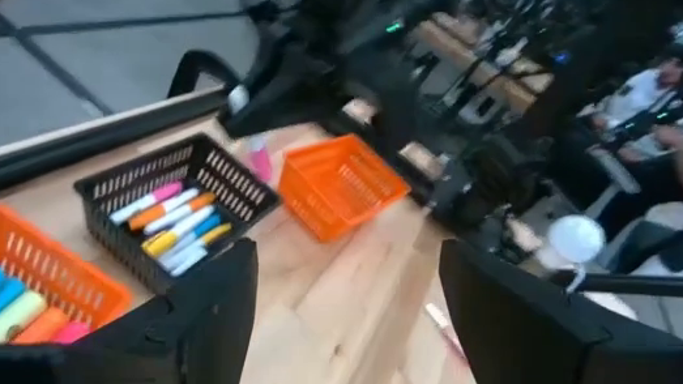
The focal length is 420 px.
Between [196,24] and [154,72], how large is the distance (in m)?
0.78

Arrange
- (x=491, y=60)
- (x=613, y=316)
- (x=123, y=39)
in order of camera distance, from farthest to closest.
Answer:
(x=123, y=39) → (x=491, y=60) → (x=613, y=316)

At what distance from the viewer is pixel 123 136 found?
421 millimetres

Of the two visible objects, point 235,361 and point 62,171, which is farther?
point 62,171

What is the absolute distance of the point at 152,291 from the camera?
1.085 feet

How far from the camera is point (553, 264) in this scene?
549 mm

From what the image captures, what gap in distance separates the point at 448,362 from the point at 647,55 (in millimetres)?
385

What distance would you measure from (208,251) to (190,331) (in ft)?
1.05

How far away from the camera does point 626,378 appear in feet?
0.18

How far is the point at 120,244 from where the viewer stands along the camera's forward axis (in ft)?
1.03

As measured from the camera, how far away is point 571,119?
0.53 metres

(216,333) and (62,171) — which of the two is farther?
(62,171)

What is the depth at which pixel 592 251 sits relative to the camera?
52.1 centimetres

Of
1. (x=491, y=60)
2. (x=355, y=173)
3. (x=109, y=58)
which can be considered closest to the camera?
(x=355, y=173)

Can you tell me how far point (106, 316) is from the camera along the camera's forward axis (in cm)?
26.7

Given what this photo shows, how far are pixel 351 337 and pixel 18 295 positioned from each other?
27.5cm

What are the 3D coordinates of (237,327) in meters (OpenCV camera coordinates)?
(-0.021, 0.027, 0.084)

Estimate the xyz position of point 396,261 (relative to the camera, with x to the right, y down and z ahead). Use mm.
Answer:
(67, 86, 530)

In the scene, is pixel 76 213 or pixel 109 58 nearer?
pixel 76 213

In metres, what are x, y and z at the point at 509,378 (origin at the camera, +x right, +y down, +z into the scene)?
(0.031, 0.034, 0.080)

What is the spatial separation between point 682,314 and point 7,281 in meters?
3.48

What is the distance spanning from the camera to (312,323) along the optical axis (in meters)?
0.40

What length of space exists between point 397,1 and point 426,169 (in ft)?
1.61
